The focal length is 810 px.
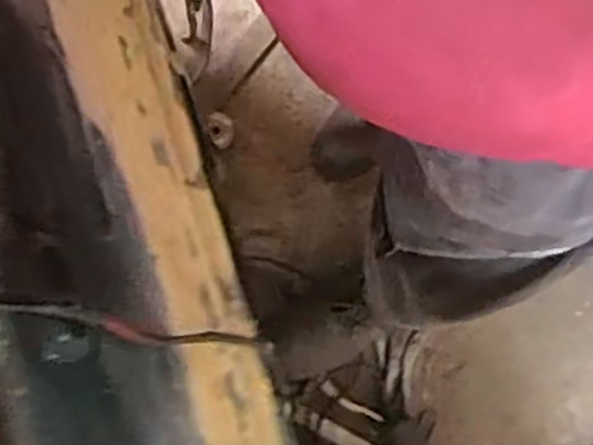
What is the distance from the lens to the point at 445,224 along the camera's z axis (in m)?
0.66

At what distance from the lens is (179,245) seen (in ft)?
1.76

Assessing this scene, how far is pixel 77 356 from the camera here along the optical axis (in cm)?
39.7

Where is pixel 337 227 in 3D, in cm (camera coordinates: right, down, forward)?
(7.3, 0.6, 141.2)

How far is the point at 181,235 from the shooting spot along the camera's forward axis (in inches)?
21.33

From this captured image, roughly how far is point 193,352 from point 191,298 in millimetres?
35

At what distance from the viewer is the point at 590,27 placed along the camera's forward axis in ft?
1.09

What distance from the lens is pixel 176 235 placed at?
54.0cm

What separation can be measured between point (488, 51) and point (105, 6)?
0.31m

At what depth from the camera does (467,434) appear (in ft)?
4.45

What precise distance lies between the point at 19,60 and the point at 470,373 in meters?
1.09

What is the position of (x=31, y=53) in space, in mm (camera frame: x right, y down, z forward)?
(-150, -97, 463)

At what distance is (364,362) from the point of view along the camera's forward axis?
136.5cm

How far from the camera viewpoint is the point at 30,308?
0.37 m

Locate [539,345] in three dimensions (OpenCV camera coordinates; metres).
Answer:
(0.419, 0.207, 1.390)

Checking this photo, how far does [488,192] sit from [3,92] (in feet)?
1.12
